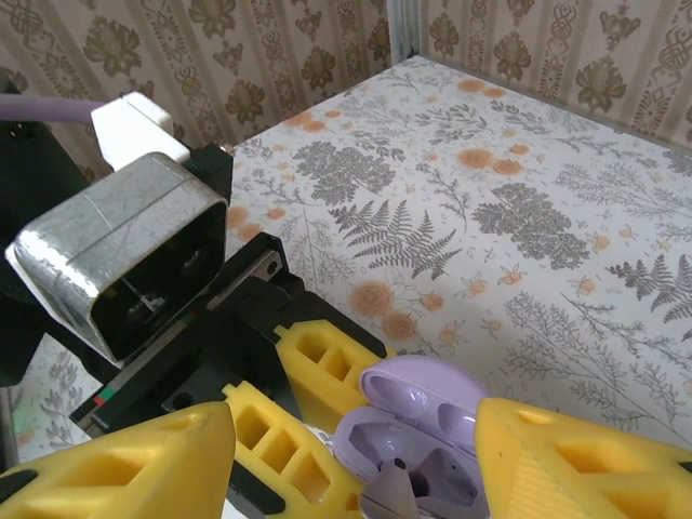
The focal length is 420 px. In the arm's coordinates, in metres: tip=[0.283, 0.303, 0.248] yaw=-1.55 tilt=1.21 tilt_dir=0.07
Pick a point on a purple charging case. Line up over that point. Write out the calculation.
Purple charging case: at (418, 422)
Where the gripper would land: (371, 469)
Error right in the picture ≈ 0.014 m
Error up in the picture ≈ 0.013 m
Picture right, in the arm's axes = (cos(yaw), sin(yaw)) = (cos(-1.55), sin(-1.55)) = (0.021, -1.000)
Picture up, in the arm's axes = (-sin(yaw), cos(yaw)) = (1.000, 0.021)
Move = error right × picture right + error up × picture up = 0.014 × (0.021, -1.000) + 0.013 × (1.000, 0.021) = (0.013, -0.014) m
Goal = tip + move = (0.283, 0.303) + (0.013, -0.014) = (0.296, 0.289) m
Length of the move = √(0.013² + (-0.014)²) = 0.019 m
Lined up before the move (within 0.02 m)? 0.019 < 0.02, so yes
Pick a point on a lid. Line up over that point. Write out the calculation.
Lid: at (426, 391)
Where the gripper would land: (371, 469)
Error right in the picture ≈ 0.017 m
Error up in the picture ≈ 0.017 m
Picture right, in the arm's axes = (cos(yaw), sin(yaw)) = (cos(-1.55), sin(-1.55)) = (0.021, -1.000)
Picture up, in the arm's axes = (-sin(yaw), cos(yaw)) = (1.000, 0.021)
Move = error right × picture right + error up × picture up = 0.017 × (0.021, -1.000) + 0.017 × (1.000, 0.021) = (0.017, -0.017) m
Goal = tip + move = (0.283, 0.303) + (0.017, -0.017) = (0.300, 0.286) m
Length of the move = √(0.017² + (-0.017)²) = 0.024 m
Lined up before the move (within 0.02 m)? 0.024 ≥ 0.02, so no
